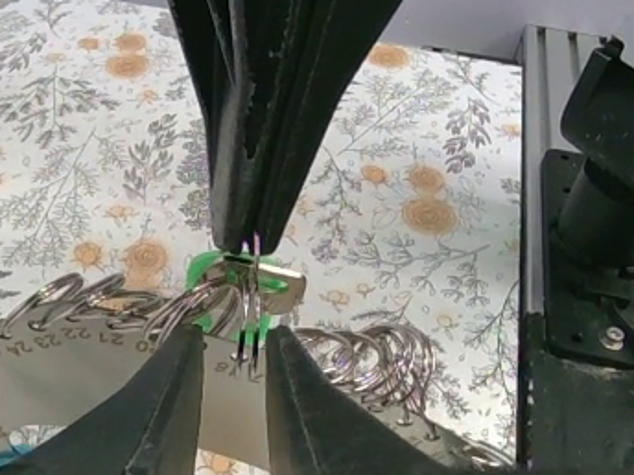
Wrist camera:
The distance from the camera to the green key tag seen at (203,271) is 15.3 cm.
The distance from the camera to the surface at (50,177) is 51.8 cm.
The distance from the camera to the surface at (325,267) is 47.9 cm.
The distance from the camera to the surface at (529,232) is 51.9 cm.
